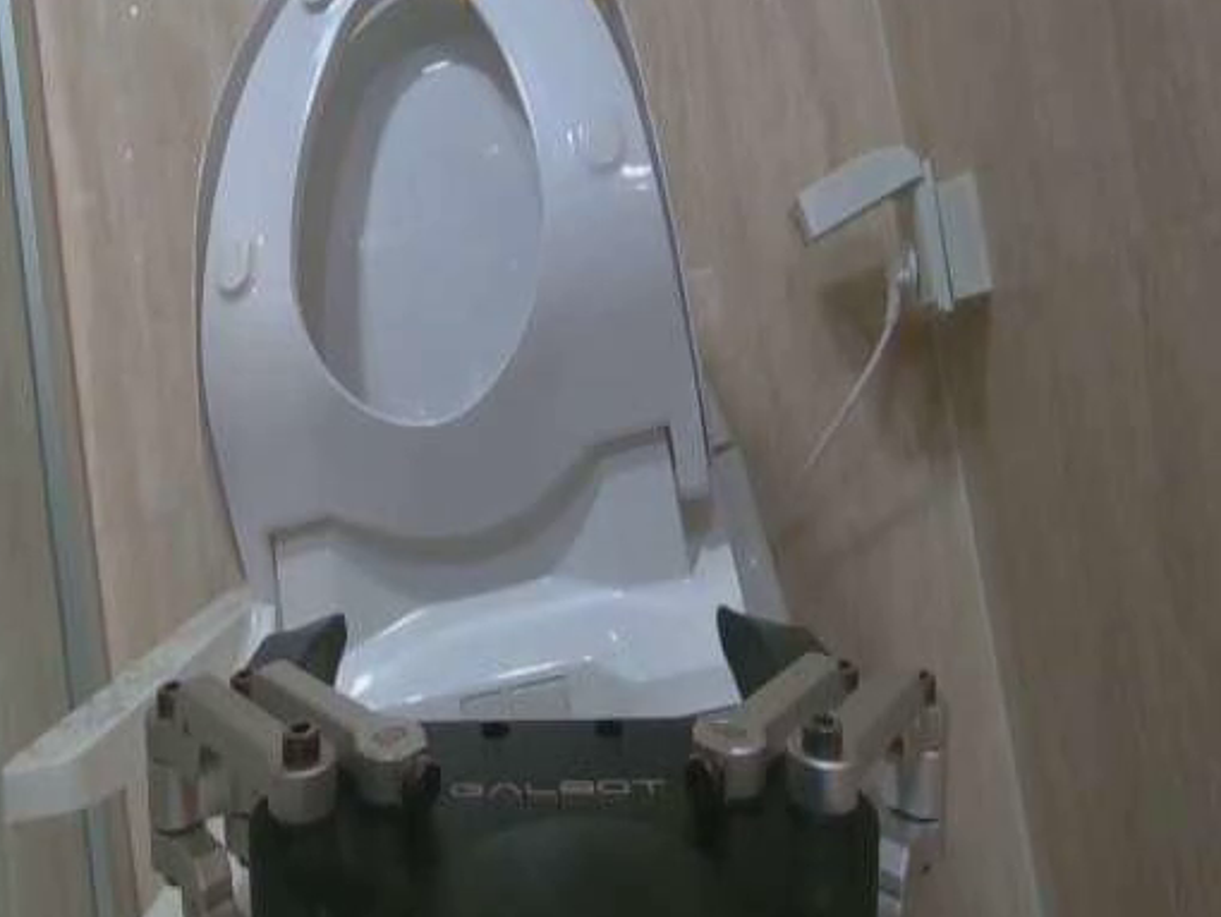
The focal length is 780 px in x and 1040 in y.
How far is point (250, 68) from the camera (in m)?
0.689
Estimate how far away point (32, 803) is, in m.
0.462
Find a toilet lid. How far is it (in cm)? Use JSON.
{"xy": [372, 424], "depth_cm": 55.6}
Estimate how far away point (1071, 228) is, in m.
0.560
